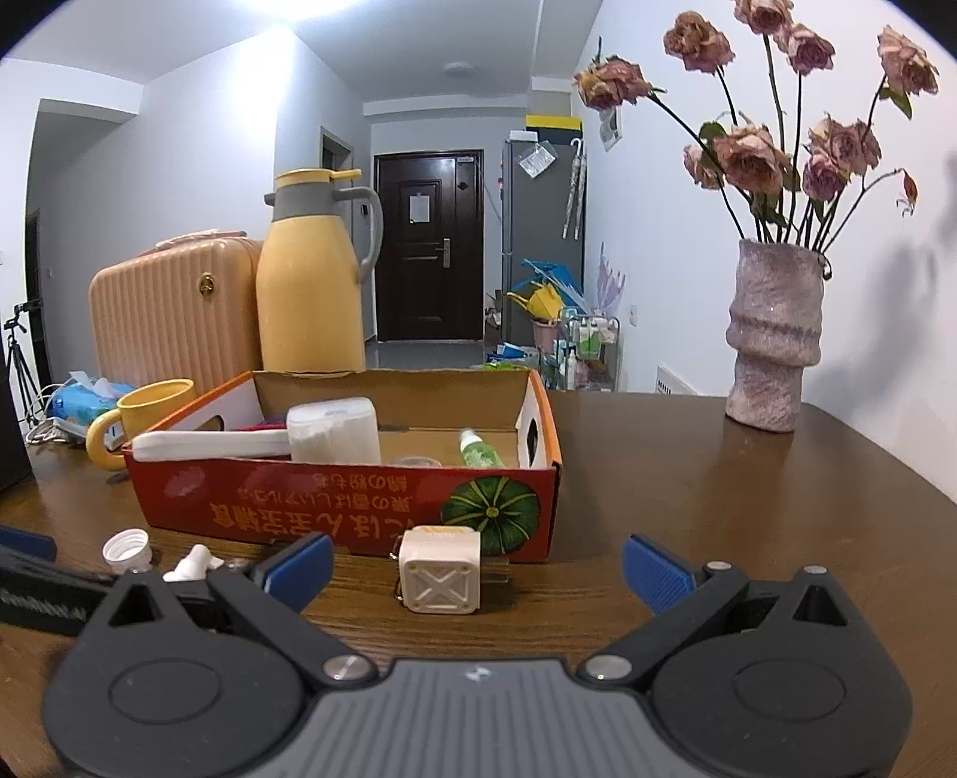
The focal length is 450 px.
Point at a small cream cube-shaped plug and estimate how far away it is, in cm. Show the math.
Position in the image: (440, 560)
Opposite edges: (399, 568), (480, 571)
Size in the image = √((480 − 399)² + (571 − 568)²) = 81 px
True size ≈ 4.2 cm
Depth = focal length × true size / size in the image = 450 × 4.2 / 81 = 23.3 cm
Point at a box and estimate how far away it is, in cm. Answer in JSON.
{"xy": [257, 501], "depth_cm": 26.7}
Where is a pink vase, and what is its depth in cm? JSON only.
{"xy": [776, 309], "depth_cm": 43.1}
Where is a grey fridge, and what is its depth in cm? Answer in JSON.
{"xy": [533, 203], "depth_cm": 271.7}
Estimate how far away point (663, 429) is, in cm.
50.0
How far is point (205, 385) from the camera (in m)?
0.515
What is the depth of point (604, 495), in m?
0.361
